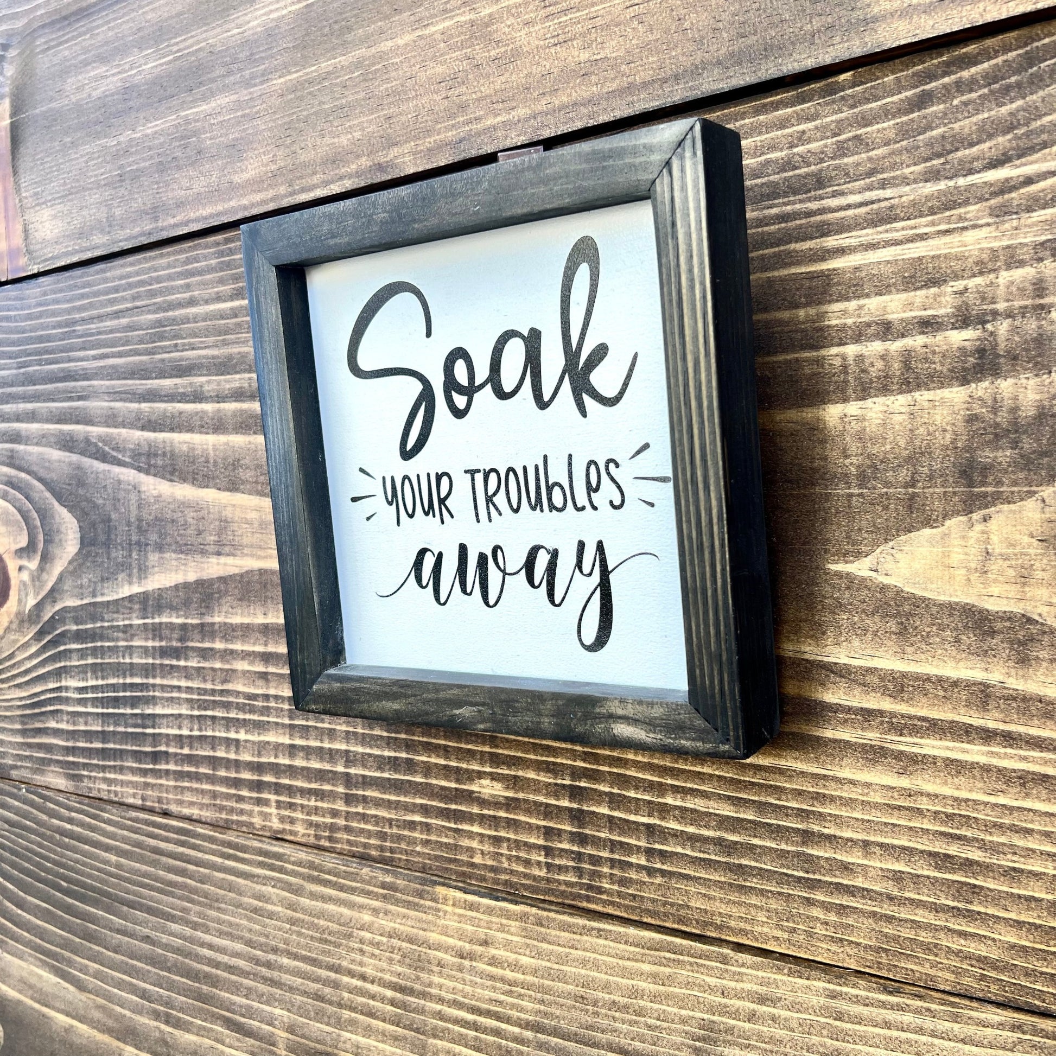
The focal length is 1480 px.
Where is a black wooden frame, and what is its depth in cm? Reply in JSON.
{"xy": [696, 437], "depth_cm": 42.5}
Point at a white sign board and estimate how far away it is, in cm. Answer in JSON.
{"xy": [504, 454], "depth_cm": 47.5}
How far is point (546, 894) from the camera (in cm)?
51.5
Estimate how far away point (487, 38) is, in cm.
50.4
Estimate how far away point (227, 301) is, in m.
0.589
